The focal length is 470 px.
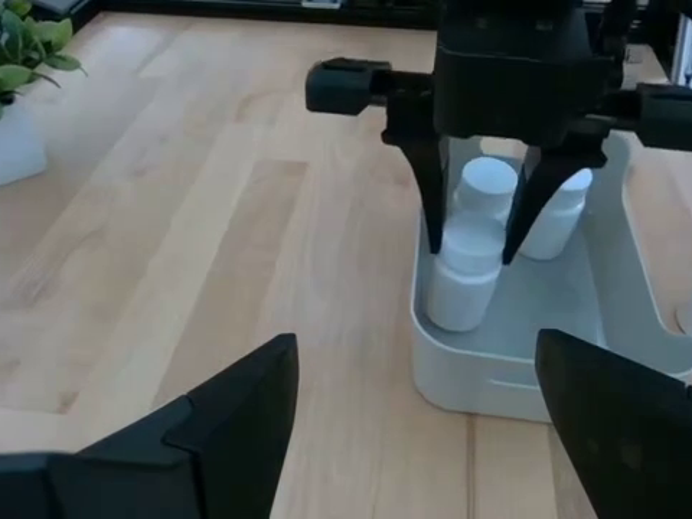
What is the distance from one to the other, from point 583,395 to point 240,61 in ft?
1.852

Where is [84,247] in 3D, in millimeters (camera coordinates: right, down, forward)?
(-201, -9, 370)

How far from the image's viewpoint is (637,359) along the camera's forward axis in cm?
25.4

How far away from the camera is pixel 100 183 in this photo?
1.374 feet

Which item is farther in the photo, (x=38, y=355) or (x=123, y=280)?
(x=123, y=280)

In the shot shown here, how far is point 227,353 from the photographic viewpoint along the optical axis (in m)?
0.303

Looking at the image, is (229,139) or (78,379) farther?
(229,139)

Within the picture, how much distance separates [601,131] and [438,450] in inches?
7.24

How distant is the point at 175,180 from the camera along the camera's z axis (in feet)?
1.374

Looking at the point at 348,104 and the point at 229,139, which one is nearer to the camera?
the point at 348,104

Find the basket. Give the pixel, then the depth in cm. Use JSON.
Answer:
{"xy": [635, 312], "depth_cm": 26.4}

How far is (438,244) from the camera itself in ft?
0.874

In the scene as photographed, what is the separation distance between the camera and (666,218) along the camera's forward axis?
367 millimetres

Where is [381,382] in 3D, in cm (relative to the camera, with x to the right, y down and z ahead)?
(2.2, 7.6, 28.6)

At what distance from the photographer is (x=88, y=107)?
50.0cm

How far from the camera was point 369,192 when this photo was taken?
1.312 feet

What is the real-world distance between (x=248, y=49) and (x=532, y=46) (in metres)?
0.501

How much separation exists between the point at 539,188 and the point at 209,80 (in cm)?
42.7
